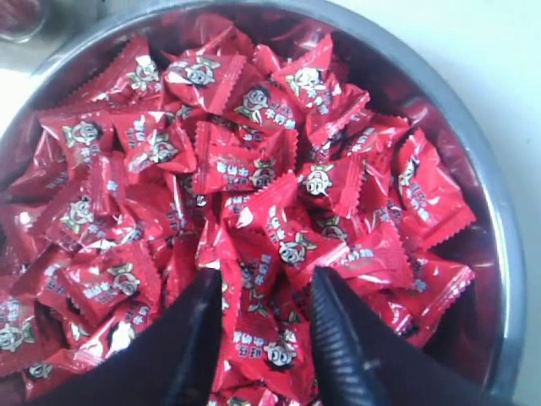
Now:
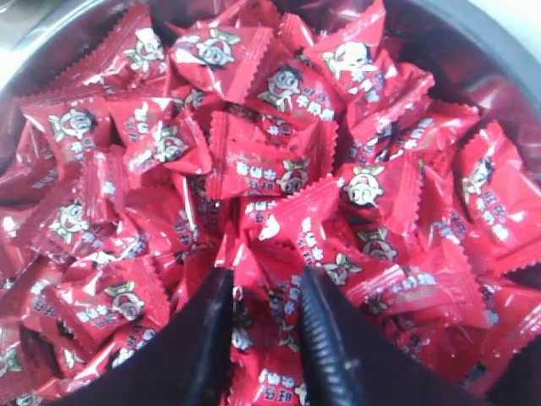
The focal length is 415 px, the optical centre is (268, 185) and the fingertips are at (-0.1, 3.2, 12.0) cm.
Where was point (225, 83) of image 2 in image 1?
[207, 99]
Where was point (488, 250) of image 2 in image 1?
[417, 231]
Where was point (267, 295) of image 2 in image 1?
[240, 268]
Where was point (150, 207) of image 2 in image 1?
[146, 199]
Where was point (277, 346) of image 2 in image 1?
[248, 309]
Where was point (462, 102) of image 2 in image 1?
[396, 115]
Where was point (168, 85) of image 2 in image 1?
[162, 101]
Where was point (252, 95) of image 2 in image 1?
[229, 108]
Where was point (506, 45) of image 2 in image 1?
[423, 70]
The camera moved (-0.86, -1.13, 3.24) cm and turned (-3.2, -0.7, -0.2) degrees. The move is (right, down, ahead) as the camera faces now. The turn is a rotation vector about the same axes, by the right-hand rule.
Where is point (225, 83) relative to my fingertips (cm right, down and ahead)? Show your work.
Same point in image 1: (207, 99)
Lens distortion: small
With the camera's turn undone = (207, 99) rotated by (3.2, 0.7, 0.2) degrees = (212, 74)
Disparity in x = 212 − 225 = -13 px
Pixels from centre = 212 − 268 = -56 px
Depth = (focal length × move right − pixels from centre × move ahead) ÷ disparity = (415 × (-0.86) − (-56) × 3.24) ÷ (-13) = (-356.9 − (-181.44)) ÷ (-13) = -175.46 ÷ (-13) = 13.5 cm
Right of the camera = (x − centre x) × depth ÷ focal length = (225 − 268) × 13.5 ÷ 415 = -1.4 cm
Down from the camera = (y − centre y) × depth ÷ focal length = (83 − 185) × 13.5 ÷ 415 = -3.3 cm
From the fingertips = (right, down, depth) − fingertips = (-1.4, -3.3, 13.5) − (-0.1, 3.2, 12.0) = (-1.3, -6.5, 1.5) cm
Between the fingers? no
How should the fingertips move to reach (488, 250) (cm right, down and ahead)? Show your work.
Same point in image 1: (417, 231)
Lens distortion: small
With the camera's turn undone = (417, 231) rotated by (3.2, 0.7, 0.2) degrees = (422, 208)
Disparity in x = 422 − 488 = -66 px
Pixels from centre = 422 − 268 = 154 px
Depth = (focal length × move right − pixels from centre × move ahead) ÷ disparity = (415 × (-0.86) − 154 × 3.24) ÷ (-66) = (-356.9 − 498.96) ÷ (-66) = -855.86 ÷ (-66) = 13.0 cm
Right of the camera = (x − centre x) × depth ÷ focal length = (488 − 268) × 13.0 ÷ 415 = 6.9 cm
Down from the camera = (y − centre y) × depth ÷ focal length = (250 − 185) × 13.0 ÷ 415 = 2.0 cm
From the fingertips = (right, down, depth) − fingertips = (6.9, 2.0, 13.0) − (-0.1, 3.2, 12.0) = (7.0, -1.2, 1.0) cm
Between the fingers? no
